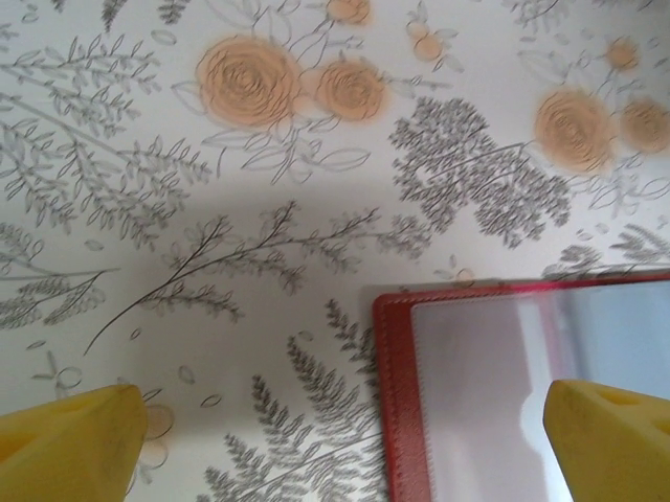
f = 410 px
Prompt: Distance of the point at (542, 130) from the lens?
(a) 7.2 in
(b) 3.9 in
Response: a

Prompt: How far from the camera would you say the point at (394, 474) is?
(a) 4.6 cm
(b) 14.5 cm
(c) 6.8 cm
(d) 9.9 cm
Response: b

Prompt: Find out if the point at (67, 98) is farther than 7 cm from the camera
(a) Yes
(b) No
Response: a

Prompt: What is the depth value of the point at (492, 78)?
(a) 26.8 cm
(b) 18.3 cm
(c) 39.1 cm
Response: b

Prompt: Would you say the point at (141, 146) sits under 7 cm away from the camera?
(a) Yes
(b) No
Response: b

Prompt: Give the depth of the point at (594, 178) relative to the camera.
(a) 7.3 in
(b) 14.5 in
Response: a

